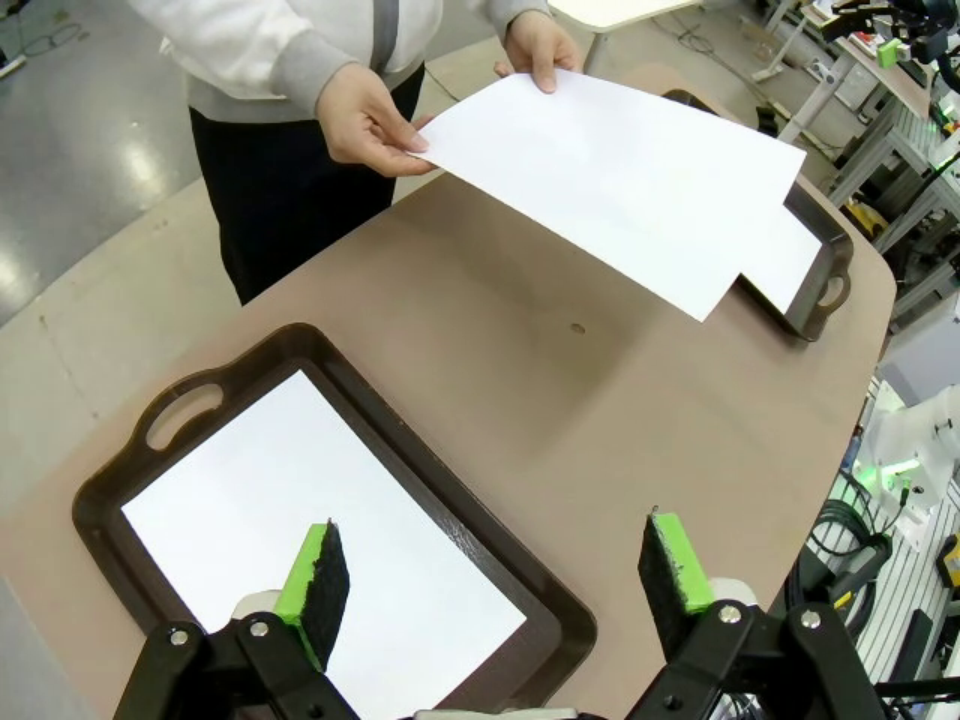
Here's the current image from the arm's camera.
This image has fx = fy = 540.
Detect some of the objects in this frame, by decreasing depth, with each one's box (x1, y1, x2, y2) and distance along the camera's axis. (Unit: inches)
1. brown plastic tray: [663, 90, 854, 342]; 25.1 in
2. brown plastic tray: [74, 324, 597, 712]; 16.8 in

